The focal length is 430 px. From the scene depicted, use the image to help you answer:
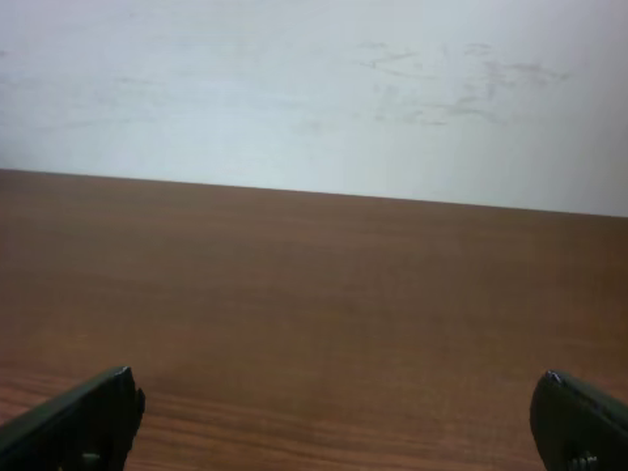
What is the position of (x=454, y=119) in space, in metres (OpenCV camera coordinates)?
(0.190, -0.156, 0.561)

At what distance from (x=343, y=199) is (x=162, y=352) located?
349 millimetres

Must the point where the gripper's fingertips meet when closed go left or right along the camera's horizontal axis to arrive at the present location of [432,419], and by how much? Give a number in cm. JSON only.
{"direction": "right", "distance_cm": 7.8}

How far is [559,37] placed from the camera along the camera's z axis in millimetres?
496

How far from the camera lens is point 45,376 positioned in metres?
0.326

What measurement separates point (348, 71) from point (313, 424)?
43.5cm

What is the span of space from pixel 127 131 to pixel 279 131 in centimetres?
22.9

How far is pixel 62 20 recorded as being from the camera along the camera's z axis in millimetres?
575

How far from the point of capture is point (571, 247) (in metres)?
0.505

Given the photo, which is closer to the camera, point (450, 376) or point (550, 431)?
point (550, 431)

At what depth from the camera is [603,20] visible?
0.481 metres

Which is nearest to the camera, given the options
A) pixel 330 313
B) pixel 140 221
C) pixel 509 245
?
pixel 330 313

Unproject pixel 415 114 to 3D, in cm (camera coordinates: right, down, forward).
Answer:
(13.7, -16.3, 56.6)

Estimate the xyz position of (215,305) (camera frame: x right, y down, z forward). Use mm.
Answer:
(-91, 65, 401)

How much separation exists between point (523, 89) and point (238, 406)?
1.645 feet

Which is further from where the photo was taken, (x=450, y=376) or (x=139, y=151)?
(x=139, y=151)

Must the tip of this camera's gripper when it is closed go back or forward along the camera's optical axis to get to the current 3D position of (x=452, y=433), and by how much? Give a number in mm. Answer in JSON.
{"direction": "forward", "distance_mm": 187}

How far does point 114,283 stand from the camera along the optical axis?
0.432 m

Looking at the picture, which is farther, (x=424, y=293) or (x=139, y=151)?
(x=139, y=151)

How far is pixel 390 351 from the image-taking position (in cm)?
34.9

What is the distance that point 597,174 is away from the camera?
0.567 m

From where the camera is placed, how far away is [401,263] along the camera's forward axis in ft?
1.537

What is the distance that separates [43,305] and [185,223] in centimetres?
18.9

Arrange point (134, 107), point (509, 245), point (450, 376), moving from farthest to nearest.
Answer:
point (134, 107), point (509, 245), point (450, 376)

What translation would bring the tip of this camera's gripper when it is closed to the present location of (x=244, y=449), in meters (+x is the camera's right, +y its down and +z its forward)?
(-0.049, 0.102, 0.178)

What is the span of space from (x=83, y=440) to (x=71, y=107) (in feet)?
2.218

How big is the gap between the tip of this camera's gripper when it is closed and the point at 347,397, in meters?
0.231
